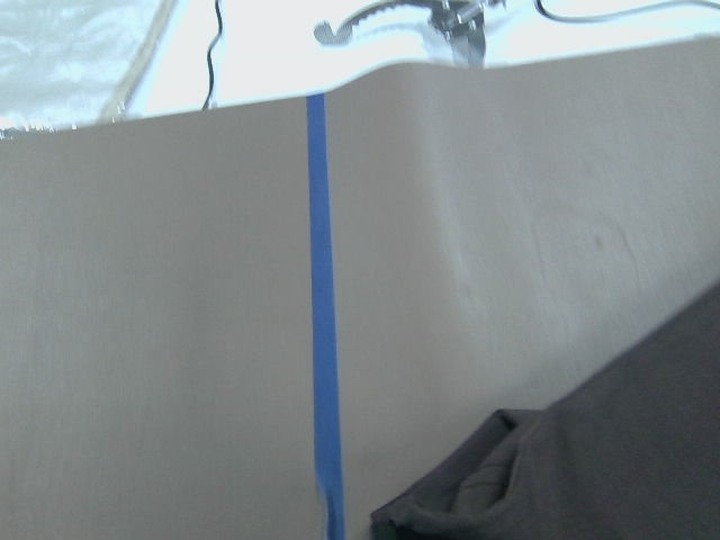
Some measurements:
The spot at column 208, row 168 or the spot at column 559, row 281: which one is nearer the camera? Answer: spot at column 559, row 281
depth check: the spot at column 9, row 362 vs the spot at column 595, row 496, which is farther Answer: spot at column 9, row 362
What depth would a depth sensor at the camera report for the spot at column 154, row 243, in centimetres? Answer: 29.3
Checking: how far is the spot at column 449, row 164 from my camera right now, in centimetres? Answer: 29.0
